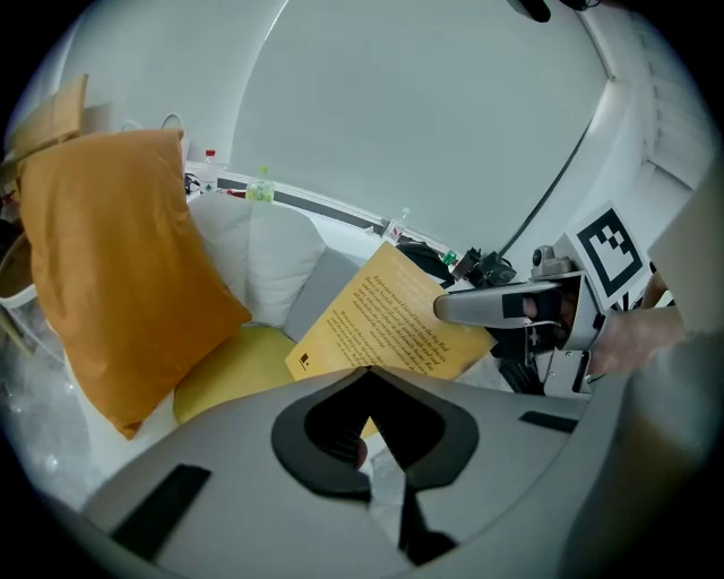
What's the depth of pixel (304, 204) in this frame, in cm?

About 79.0 cm.

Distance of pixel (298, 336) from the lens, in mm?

About 507 mm.

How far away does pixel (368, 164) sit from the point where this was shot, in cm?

About 64.0 cm.

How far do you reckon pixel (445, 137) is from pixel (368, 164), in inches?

About 14.7 in.

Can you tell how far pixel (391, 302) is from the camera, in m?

About 0.176 m.

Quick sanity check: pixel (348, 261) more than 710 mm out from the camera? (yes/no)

No.

